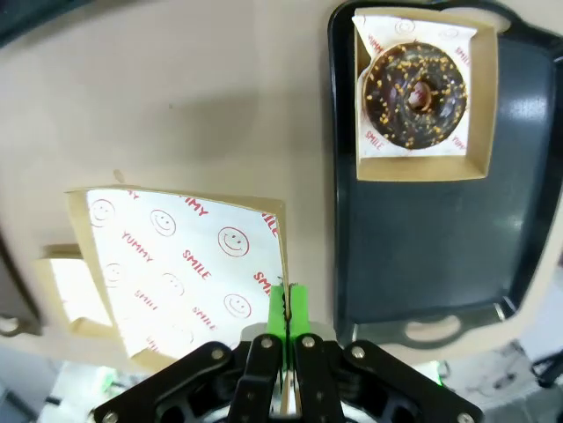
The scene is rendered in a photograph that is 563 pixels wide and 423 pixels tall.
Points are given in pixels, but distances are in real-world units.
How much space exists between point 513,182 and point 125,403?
0.392 meters

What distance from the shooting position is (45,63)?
0.241 m

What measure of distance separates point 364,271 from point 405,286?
0.205 feet

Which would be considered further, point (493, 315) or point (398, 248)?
point (493, 315)

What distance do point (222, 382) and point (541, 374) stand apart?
1.933 m

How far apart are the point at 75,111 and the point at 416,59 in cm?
32.7

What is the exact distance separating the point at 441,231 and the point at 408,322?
0.144m

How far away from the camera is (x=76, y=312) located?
15.68 inches

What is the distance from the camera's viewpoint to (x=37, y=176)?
11.93 inches

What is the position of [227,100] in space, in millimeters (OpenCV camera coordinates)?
(-52, -105, 268)

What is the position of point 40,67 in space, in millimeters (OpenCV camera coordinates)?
(-264, -163, 243)

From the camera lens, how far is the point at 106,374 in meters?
0.668

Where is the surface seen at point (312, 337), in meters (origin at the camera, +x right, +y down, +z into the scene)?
(0.009, 0.040, 0.101)

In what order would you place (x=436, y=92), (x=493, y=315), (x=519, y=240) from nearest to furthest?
(x=436, y=92) < (x=519, y=240) < (x=493, y=315)

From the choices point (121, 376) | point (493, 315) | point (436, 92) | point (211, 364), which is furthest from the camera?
point (121, 376)

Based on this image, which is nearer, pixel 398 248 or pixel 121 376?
pixel 398 248

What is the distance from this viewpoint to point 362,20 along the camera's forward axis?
0.680ft

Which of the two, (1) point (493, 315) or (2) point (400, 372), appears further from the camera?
(1) point (493, 315)

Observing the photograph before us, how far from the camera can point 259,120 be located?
0.276 metres

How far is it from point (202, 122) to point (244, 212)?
0.589 ft

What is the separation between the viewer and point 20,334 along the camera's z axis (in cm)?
46.1

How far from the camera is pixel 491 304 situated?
0.389 metres

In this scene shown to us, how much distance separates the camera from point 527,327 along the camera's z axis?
1.427 feet
